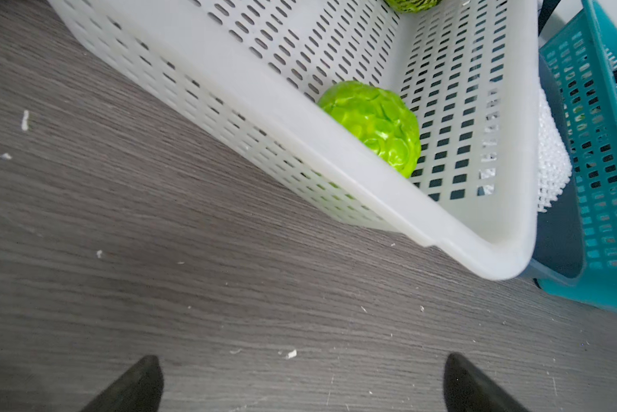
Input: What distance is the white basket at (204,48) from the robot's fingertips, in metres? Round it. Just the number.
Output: 0.09
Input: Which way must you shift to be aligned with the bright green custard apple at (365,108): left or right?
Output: right
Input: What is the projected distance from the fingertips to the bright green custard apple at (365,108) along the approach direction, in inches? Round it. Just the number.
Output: 4
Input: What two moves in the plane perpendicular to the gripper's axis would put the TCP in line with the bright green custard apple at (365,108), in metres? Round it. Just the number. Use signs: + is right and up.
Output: 0.04, 0.06
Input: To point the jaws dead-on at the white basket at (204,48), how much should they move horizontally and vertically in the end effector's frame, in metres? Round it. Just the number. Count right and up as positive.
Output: -0.02, 0.09
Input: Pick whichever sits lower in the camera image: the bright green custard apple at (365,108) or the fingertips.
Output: the fingertips
